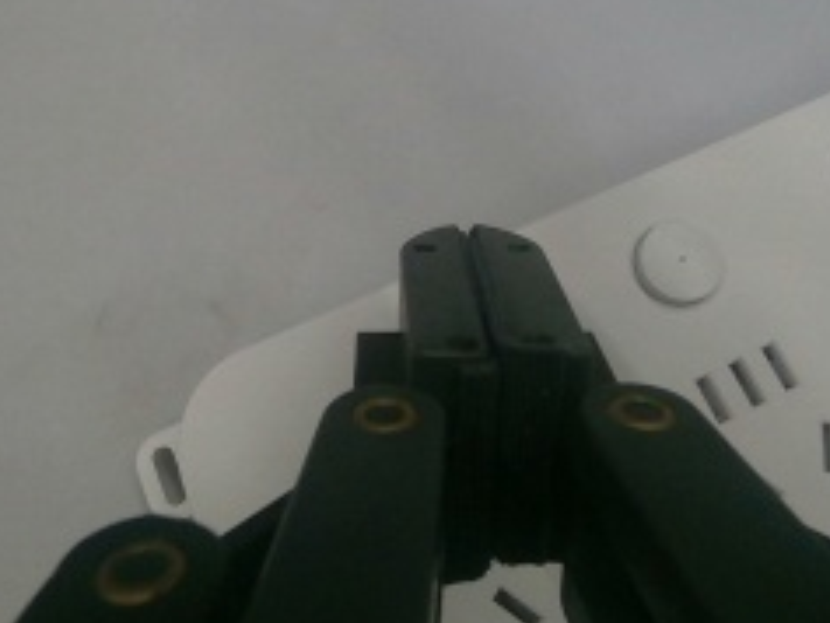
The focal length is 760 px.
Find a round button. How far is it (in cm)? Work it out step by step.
Location: (677, 260)
Opposite edges: (635, 262), (723, 262)
Apparent span = 723 - 635 = 88 px
Real span ≈ 1.5 cm
Distance from the camera = focal length × real span / apparent span = 760 × 1.5 / 88 = 13.0 cm
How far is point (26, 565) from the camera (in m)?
0.143
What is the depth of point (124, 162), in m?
0.168
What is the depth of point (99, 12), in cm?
18.0
